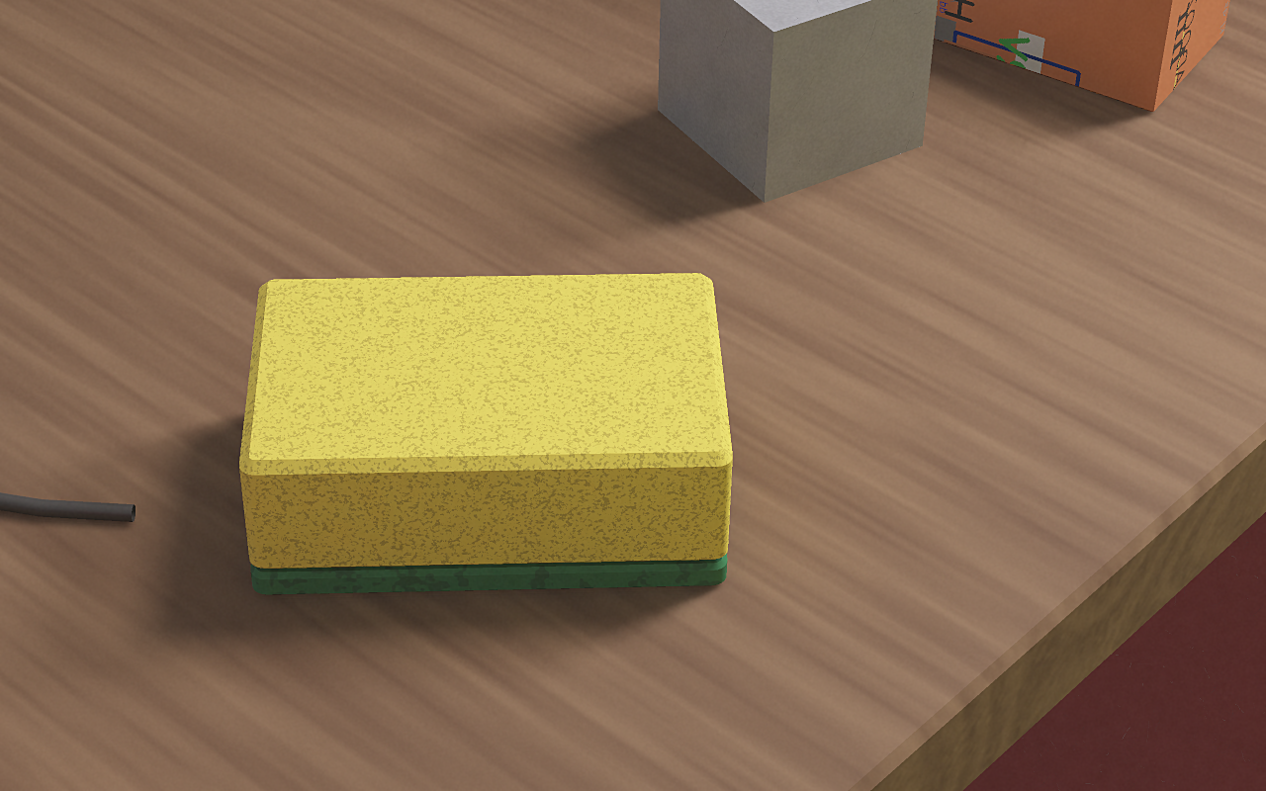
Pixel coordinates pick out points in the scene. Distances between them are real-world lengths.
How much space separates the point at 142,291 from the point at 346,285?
0.074 meters

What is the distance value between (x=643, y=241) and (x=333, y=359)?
4.39 inches

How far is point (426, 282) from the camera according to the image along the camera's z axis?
52.1cm

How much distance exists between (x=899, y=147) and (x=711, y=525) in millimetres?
161

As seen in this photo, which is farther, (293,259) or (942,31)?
(942,31)

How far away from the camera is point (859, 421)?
541 mm

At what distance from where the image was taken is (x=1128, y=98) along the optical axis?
636mm

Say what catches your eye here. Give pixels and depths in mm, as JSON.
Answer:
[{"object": "sponge", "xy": [486, 434], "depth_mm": 484}]

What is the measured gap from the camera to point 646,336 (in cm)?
50.8

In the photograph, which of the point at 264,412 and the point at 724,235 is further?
the point at 724,235

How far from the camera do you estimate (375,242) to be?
58.8 cm

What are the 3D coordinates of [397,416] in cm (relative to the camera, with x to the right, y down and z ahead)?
(-4.5, 0.4, 48.8)

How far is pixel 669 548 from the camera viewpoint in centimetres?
49.4

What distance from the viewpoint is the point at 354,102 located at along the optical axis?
634 mm

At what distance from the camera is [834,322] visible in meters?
0.568

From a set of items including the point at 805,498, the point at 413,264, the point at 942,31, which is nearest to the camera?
the point at 805,498

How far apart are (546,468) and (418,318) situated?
50 mm

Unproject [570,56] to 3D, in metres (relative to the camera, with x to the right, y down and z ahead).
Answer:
(-0.016, -0.086, 0.652)
